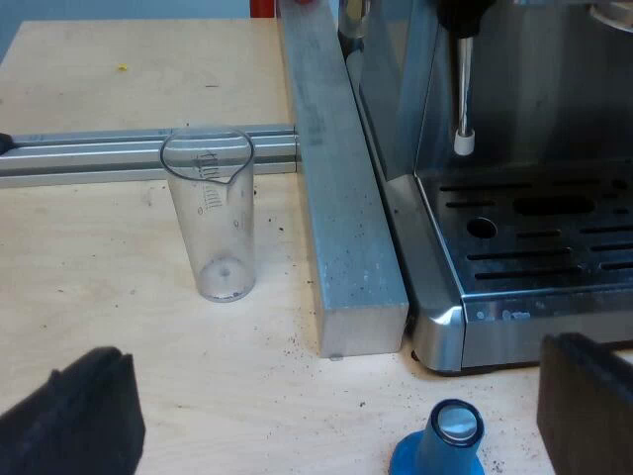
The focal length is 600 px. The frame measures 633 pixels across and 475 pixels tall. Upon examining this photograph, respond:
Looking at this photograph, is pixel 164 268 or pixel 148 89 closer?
pixel 164 268

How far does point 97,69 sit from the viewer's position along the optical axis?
58.2 centimetres

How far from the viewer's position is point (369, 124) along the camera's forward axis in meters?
0.460

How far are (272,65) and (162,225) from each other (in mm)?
237

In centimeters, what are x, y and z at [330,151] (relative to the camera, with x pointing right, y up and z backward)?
(0.5, 7.3, -43.7)

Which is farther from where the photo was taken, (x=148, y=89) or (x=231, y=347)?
(x=148, y=89)

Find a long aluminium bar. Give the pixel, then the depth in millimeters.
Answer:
(341,198), 403 millimeters

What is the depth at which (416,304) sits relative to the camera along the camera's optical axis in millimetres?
345

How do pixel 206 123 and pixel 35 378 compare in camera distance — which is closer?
pixel 35 378

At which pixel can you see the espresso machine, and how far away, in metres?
(445, 317), 0.337 metres

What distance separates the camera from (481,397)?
36.0 cm

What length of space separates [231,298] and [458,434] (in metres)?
0.187

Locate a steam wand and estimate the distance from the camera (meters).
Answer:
(463,94), 0.371 meters

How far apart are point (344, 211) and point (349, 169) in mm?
44

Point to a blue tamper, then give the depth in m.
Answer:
(440,440), 0.264 m

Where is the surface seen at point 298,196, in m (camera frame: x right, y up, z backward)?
(-0.021, 0.044, -0.473)

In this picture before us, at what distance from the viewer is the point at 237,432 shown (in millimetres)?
337

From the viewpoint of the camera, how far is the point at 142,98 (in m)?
0.552

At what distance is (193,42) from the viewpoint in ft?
2.051

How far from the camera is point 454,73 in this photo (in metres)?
0.365

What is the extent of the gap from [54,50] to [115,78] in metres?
0.084

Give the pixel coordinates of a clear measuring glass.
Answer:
(210, 213)
